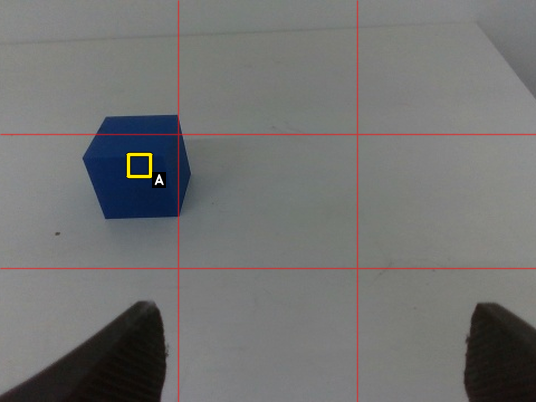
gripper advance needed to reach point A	20.6 cm
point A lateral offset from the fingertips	10.3 cm to the left
